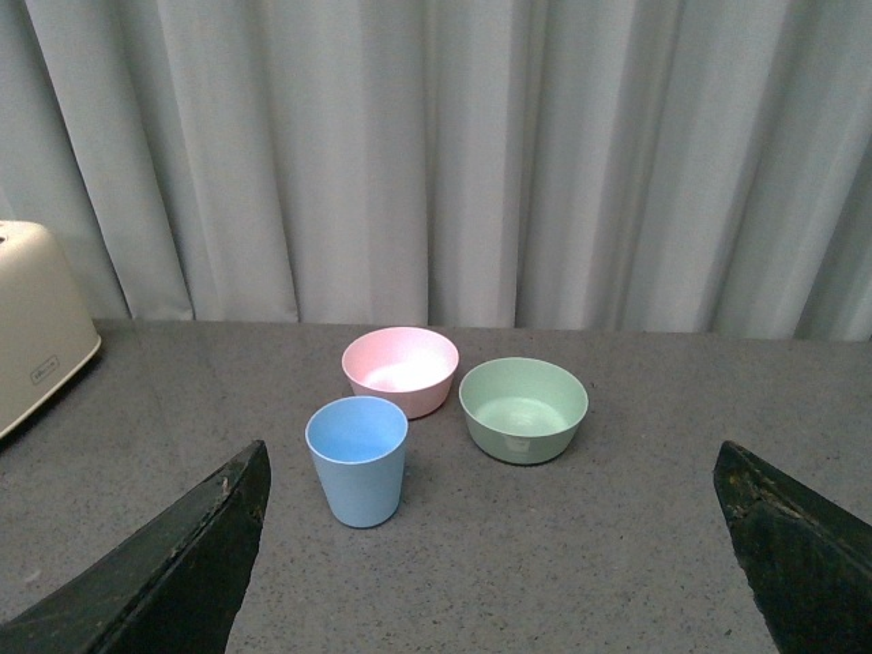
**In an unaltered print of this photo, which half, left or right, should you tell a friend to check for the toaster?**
Left

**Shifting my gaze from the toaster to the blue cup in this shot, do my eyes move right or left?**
Right

